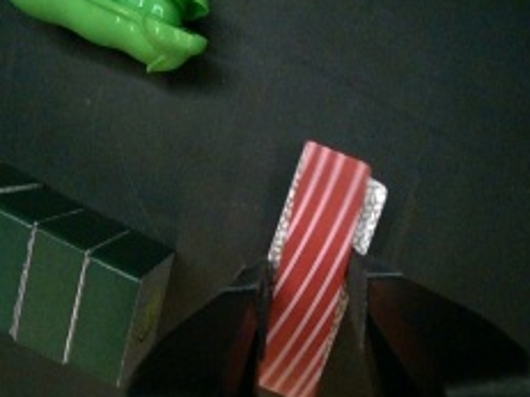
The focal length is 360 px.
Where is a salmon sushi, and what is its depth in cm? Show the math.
Location: (315, 269)
Endpoints: (268, 258), (342, 285)
Span in the image = √((342 - 268)² + (285 - 258)²) = 79 px
Actual span ≈ 3.0 cm
Distance from the camera = focal length × actual span / span in the image = 360 × 3.0 / 79 = 13.7 cm
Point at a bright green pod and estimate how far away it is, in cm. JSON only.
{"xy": [111, 1], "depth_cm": 12.9}
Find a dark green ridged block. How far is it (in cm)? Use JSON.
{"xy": [76, 269], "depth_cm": 13.2}
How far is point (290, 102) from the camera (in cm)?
15.8
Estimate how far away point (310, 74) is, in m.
0.16
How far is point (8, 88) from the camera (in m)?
0.16
